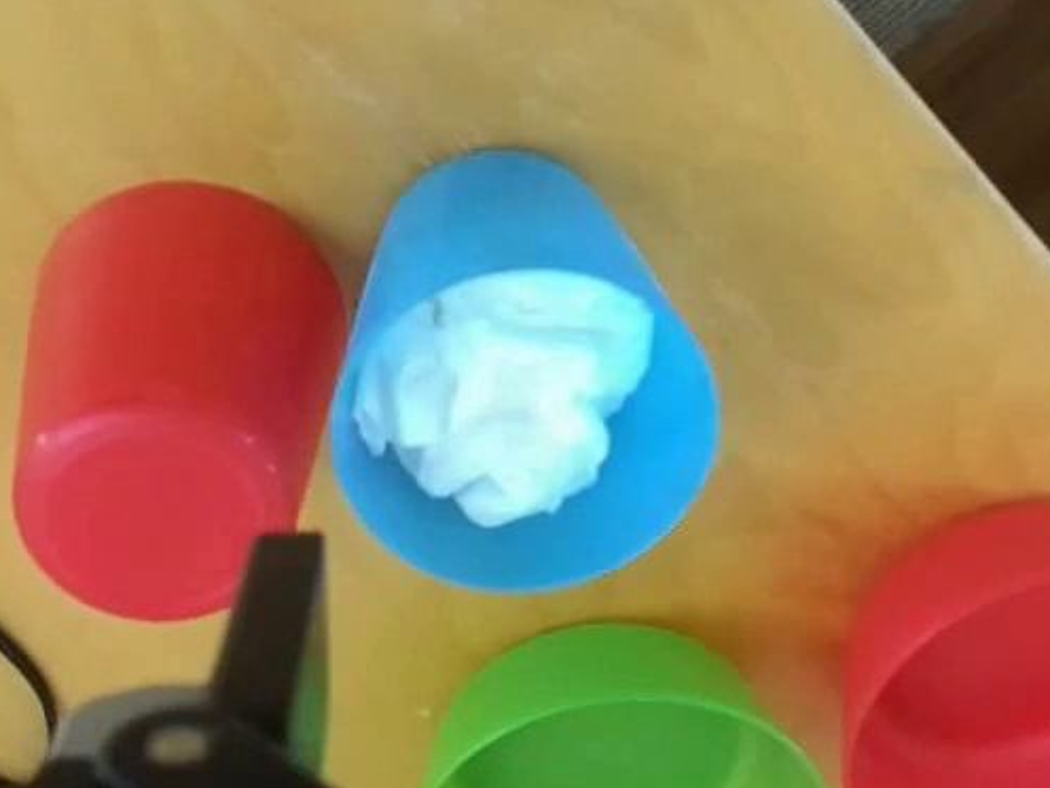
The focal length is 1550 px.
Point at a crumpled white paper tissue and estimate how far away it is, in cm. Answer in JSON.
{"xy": [504, 401], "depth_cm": 28.7}
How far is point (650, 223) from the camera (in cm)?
37.5
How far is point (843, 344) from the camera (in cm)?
39.6
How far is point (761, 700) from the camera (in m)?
0.455
